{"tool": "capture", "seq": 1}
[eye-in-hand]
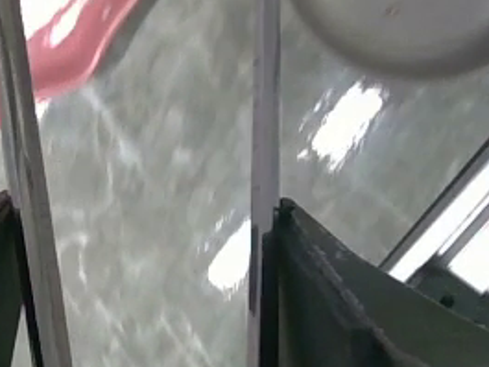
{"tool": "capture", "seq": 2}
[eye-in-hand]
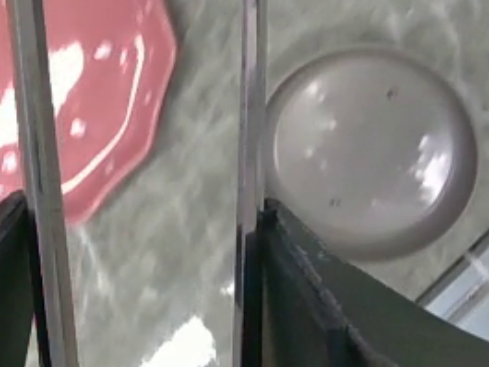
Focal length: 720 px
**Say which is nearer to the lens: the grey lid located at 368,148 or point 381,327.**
point 381,327

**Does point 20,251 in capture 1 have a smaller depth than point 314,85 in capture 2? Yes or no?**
yes

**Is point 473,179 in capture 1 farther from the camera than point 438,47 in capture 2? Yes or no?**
no

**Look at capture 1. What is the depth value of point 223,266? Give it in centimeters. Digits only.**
34.7

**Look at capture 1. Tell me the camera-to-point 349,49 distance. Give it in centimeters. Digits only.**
30.4

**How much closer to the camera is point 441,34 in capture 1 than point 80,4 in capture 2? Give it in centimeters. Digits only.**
6.5

